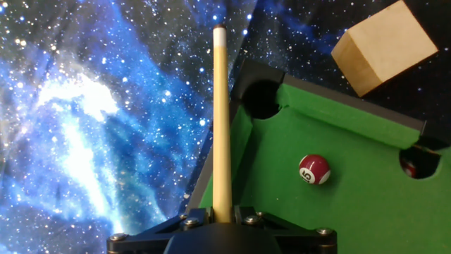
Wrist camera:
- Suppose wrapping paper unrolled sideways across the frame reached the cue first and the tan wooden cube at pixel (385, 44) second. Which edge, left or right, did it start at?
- left
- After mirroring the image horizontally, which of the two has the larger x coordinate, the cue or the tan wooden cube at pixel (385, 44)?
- the cue
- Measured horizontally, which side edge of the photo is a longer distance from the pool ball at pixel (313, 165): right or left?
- left
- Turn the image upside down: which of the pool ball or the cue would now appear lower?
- the cue
